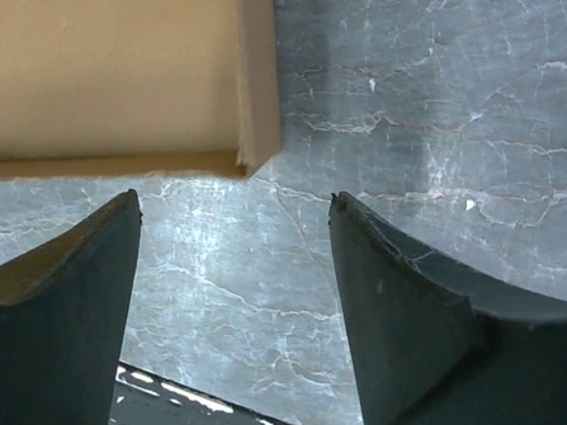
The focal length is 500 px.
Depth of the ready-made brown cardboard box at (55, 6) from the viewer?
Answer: 31.1 cm
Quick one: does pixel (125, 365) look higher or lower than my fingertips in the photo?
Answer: lower
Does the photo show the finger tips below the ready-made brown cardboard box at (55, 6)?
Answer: yes
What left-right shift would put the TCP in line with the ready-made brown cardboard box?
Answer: 11.4 cm to the left
